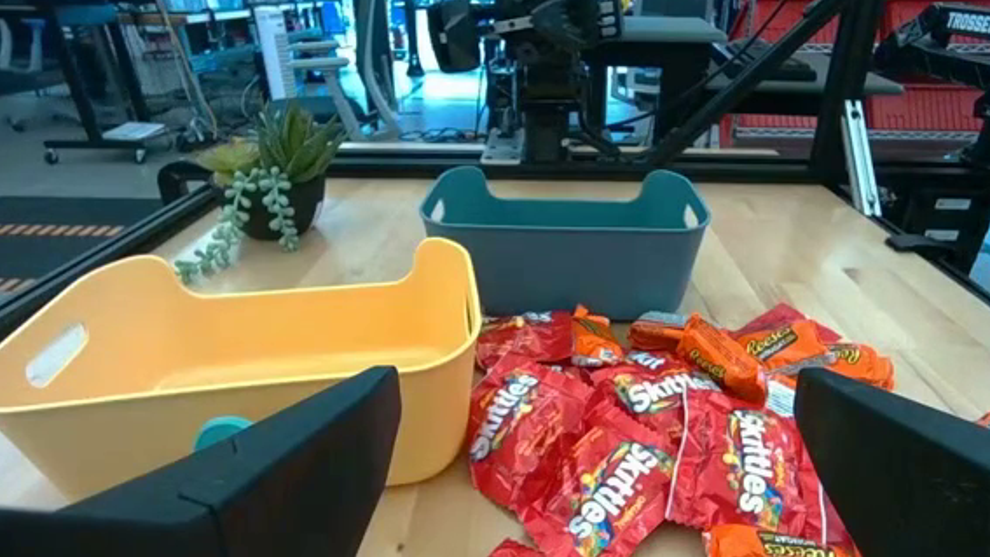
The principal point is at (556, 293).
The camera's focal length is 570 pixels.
**Along the camera's axes (x right, y up, z forward), how many centimetres is the red candy packet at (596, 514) from the gripper's fingertips in x, in y, and in z? Make each value positive if it lies on that axis's positive side of the fingertips.**
(0.8, -7.9, 14.3)

